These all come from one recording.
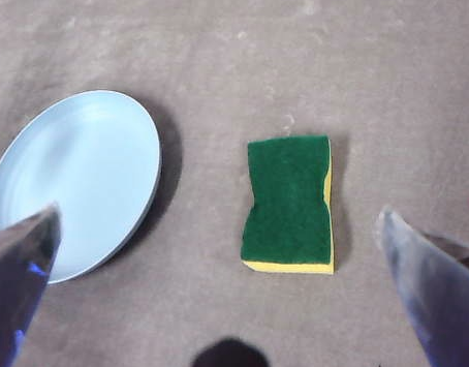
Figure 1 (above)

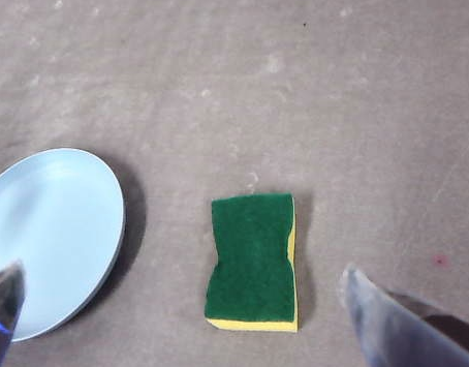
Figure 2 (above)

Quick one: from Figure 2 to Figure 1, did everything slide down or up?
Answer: up
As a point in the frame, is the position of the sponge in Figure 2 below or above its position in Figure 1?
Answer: below
